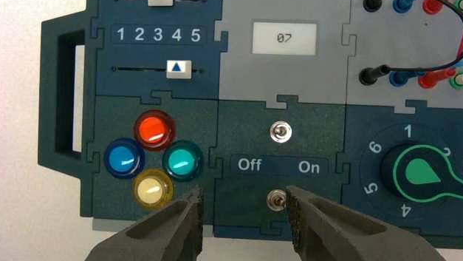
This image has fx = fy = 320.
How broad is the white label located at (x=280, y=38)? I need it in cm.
about 2.3 centimetres
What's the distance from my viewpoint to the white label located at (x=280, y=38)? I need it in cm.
about 23.5 centimetres
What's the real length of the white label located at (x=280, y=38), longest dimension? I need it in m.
about 0.047 metres
